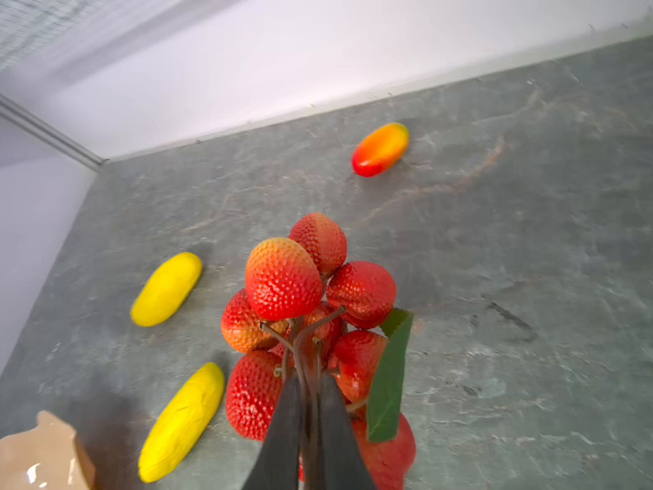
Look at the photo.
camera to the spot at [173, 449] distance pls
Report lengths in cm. Somewhere near 29.3 cm.
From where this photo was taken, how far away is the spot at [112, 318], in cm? That's 45.8 cm.
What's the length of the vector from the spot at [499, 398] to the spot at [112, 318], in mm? Roughly 563 mm.
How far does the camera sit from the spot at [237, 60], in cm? That's 42.0 cm.
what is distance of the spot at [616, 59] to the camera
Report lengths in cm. I'd say 31.3 cm.
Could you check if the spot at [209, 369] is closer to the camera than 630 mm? yes
